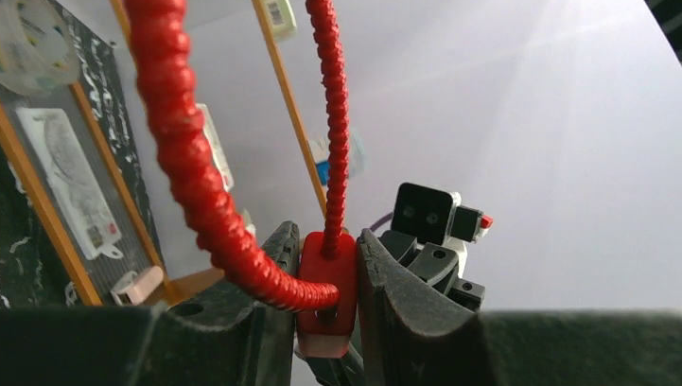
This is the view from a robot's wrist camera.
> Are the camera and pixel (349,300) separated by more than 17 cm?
No
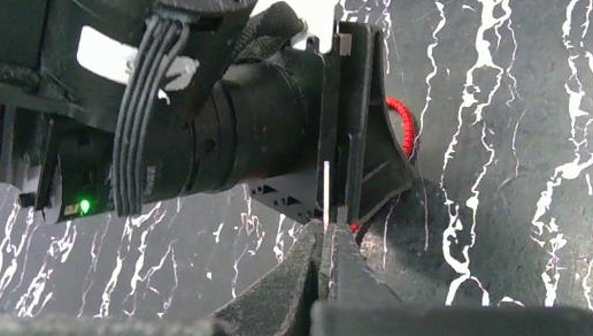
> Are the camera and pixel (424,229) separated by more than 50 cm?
No
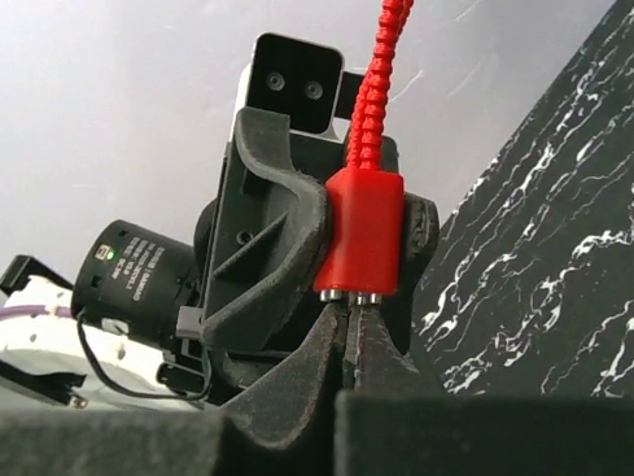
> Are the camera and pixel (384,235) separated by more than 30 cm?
No
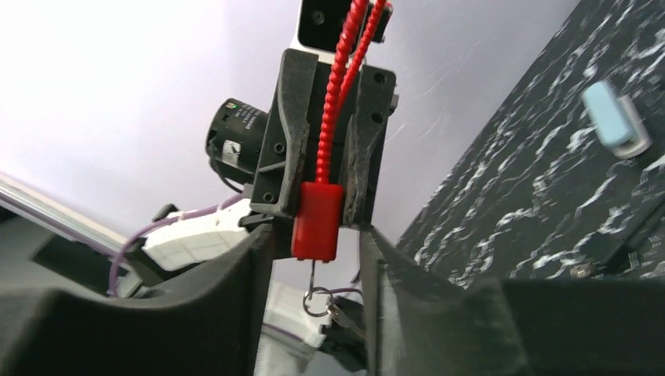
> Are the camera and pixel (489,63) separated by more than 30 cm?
Yes
